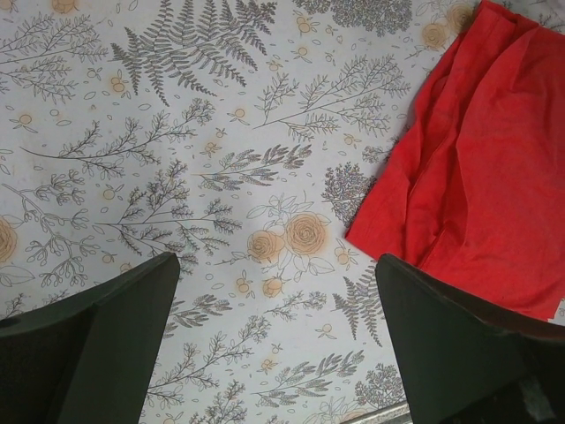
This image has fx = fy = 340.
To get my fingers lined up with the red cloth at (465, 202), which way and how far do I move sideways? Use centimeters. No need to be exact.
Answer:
17cm to the right or so.
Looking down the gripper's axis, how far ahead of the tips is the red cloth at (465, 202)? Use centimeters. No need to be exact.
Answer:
13cm more.
